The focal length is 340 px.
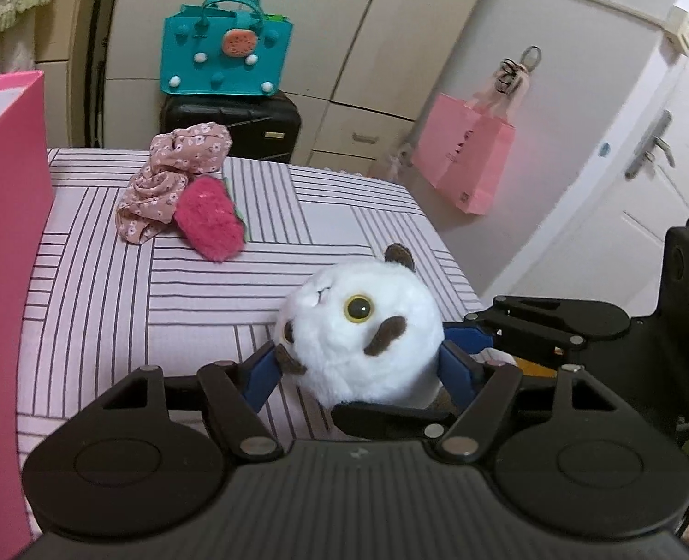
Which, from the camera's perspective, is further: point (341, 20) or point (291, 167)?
point (341, 20)

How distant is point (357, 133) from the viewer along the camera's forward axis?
3.662ft

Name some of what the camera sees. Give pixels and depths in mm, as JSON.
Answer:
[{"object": "white plush toy", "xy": [360, 330], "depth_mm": 127}, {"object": "striped pink bedspread", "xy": [335, 212], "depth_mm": 323}, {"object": "floral pink cloth", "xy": [169, 180], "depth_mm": 194}, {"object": "red fuzzy plush", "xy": [210, 223], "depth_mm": 206}]

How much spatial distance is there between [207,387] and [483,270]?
0.899 metres

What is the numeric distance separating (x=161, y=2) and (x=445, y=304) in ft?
3.086

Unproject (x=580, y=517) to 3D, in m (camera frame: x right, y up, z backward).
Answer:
(0.035, -0.037, -0.033)

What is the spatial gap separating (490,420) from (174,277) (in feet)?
0.665

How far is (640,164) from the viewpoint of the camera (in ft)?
1.911

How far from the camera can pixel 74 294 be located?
0.167 metres

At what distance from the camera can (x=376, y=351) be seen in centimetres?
12.5

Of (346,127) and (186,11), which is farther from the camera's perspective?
(346,127)

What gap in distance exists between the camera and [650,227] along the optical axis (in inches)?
31.57

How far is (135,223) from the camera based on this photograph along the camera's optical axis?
8.03 inches

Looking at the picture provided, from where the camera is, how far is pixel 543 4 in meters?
0.604

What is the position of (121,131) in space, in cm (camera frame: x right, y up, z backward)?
(-66.1, 42.6, -79.0)

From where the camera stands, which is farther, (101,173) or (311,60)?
(311,60)

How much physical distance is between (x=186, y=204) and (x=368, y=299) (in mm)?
141

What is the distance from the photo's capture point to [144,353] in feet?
0.545
